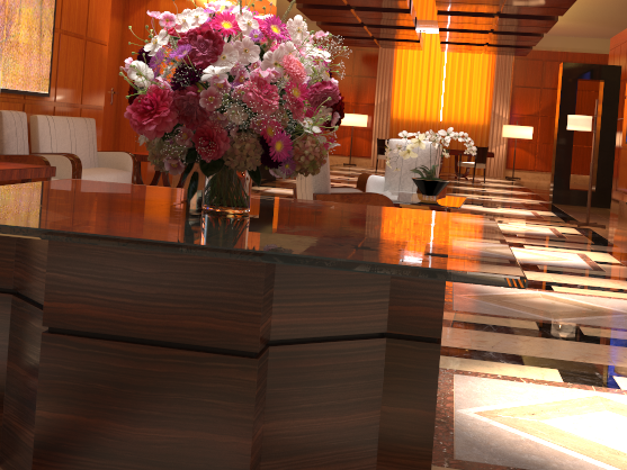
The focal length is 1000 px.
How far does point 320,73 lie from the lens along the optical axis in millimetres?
2797

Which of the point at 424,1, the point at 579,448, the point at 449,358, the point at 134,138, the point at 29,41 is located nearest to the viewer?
the point at 579,448

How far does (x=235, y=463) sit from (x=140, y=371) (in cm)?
30

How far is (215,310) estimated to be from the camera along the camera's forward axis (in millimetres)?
2272

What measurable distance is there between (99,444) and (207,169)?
31.6 inches

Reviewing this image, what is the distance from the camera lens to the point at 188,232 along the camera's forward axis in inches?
91.6

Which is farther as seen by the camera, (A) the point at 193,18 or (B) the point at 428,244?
(A) the point at 193,18

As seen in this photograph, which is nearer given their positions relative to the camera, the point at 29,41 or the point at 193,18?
the point at 193,18

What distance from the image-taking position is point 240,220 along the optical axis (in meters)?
2.69

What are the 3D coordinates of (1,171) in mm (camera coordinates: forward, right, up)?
(7203, -2295, 462)

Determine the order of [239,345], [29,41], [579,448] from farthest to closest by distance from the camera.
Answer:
[29,41], [579,448], [239,345]

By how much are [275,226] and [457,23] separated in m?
17.6

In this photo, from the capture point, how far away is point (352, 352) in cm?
257

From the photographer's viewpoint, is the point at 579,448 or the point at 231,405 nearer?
the point at 231,405

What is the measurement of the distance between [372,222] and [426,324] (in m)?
0.47

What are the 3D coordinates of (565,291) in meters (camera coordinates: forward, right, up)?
(7.19, 1.76, -0.39)

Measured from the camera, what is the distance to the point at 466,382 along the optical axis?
14.1ft

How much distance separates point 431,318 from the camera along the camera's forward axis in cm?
261

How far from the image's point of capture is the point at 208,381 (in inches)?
90.2

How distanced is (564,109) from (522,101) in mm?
11583

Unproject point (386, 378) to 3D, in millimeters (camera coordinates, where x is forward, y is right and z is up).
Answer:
(2640, 186, -366)

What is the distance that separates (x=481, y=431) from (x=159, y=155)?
1.59 metres

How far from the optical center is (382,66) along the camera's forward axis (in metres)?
29.3
